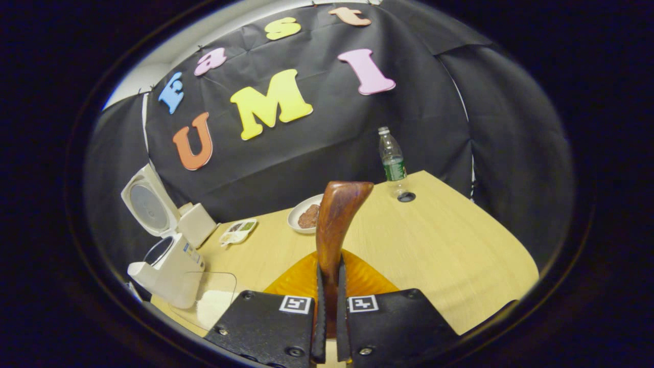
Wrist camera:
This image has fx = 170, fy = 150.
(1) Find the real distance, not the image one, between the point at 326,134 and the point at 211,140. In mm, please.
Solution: about 579 mm
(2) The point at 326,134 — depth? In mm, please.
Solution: about 653 mm
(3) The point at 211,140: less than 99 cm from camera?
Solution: yes
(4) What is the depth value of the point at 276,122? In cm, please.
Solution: about 64.0 cm
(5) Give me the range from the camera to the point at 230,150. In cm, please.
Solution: about 66.3 cm
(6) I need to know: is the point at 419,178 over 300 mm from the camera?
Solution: yes
